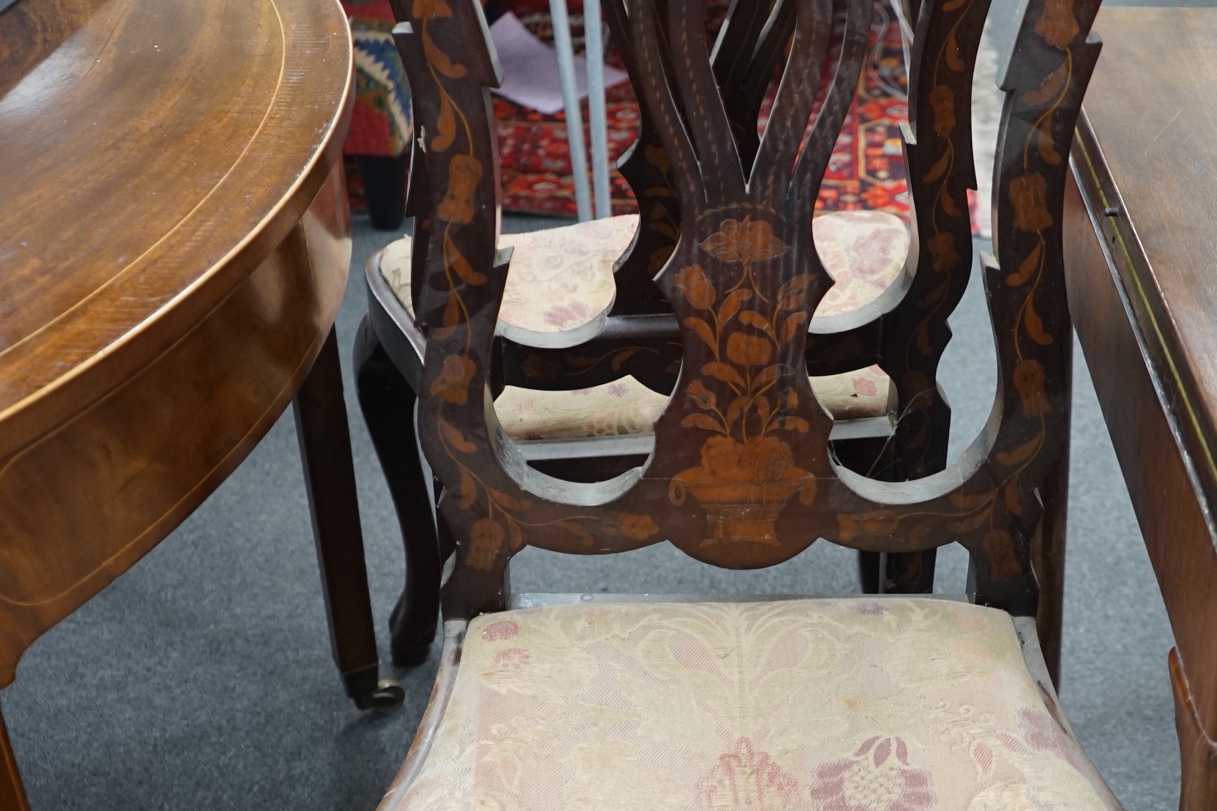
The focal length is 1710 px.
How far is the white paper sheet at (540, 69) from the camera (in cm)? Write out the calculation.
Opposite edges: (490, 24), (613, 87)
Actual span ~ 24.2 cm
Apparent span = sqrt((613 - 490)**2 + (87 - 24)**2) = 138 px
Depth = focal length * actual span / apparent span = 1710 * 24.2 / 138 = 299.9 cm
